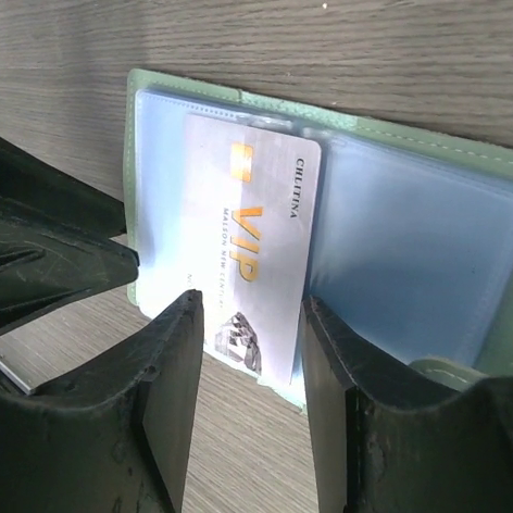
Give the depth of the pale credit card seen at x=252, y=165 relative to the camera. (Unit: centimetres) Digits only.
15.2
